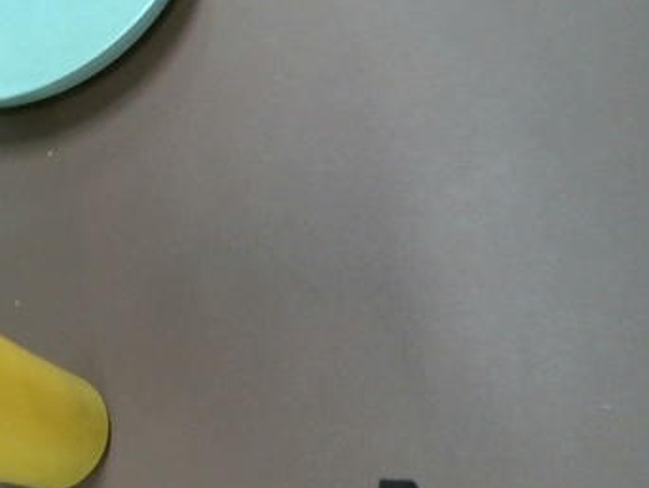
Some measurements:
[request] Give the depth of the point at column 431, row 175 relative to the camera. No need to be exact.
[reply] 31 centimetres.
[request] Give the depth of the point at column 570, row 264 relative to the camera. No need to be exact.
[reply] 29 centimetres.
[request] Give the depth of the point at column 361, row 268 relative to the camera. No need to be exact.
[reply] 30 centimetres.
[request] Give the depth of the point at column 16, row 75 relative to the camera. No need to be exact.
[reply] 38 centimetres.
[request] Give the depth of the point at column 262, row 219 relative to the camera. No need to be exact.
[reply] 32 centimetres.
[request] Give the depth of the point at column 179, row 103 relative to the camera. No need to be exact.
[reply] 36 centimetres.
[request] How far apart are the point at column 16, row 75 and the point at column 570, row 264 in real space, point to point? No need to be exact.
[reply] 29 centimetres.
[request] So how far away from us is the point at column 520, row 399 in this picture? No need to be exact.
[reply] 27 centimetres.
